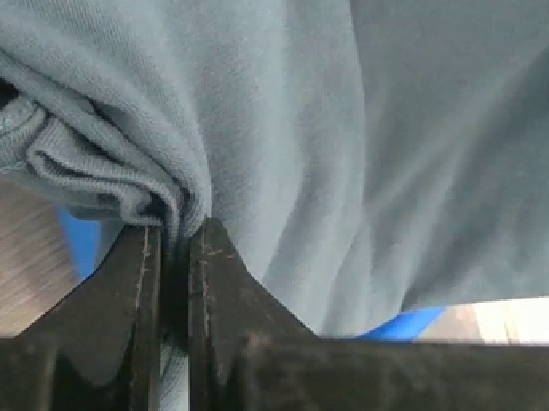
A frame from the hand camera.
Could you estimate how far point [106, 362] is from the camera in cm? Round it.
roughly 7 cm
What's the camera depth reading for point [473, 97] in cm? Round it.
roughly 22 cm
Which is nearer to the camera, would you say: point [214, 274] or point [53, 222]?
point [214, 274]
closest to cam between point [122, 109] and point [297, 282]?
point [122, 109]
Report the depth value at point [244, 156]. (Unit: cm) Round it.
roughly 16 cm
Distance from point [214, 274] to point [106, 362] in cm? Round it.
roughly 4 cm
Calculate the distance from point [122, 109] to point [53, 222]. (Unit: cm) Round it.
roughly 25 cm
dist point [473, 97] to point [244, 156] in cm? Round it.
roughly 9 cm
